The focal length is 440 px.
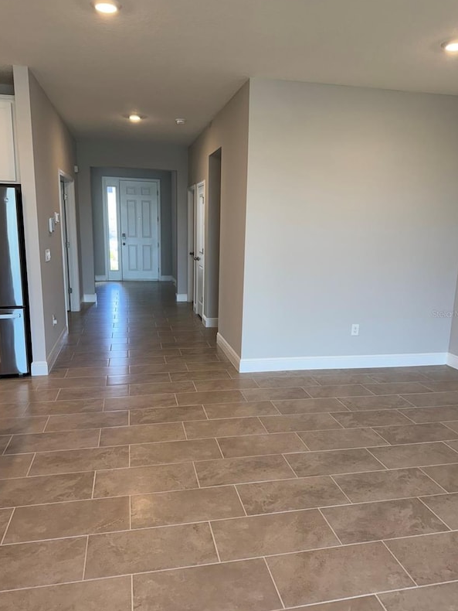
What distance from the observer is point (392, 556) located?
192cm

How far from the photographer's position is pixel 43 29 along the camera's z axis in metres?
2.84

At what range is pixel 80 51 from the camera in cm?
317

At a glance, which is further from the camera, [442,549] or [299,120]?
[299,120]

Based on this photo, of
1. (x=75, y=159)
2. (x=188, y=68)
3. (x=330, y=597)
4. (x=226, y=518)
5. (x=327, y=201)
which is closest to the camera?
(x=330, y=597)

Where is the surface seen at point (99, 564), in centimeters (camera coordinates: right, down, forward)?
(-55, 109, 181)

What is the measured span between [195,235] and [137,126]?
188 cm

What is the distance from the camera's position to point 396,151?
13.6 ft

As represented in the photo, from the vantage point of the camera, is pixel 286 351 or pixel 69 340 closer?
pixel 286 351

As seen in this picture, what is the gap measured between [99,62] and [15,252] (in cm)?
167

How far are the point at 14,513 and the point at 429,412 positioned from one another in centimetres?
296

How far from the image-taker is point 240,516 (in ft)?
7.05

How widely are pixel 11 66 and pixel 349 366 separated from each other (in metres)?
4.03

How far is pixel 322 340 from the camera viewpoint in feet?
14.3

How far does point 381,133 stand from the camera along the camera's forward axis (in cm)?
408

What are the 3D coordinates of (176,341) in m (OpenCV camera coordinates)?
(-0.63, 0.43, 5.24)

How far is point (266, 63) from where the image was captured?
336cm

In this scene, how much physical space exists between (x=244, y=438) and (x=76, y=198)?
17.8 ft

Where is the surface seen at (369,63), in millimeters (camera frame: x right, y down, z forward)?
(1053, -1812, 3317)

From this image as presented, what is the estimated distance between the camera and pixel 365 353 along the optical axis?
449cm

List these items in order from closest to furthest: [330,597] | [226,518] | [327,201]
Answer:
1. [330,597]
2. [226,518]
3. [327,201]

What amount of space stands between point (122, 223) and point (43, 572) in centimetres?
913

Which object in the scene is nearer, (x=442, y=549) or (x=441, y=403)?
(x=442, y=549)
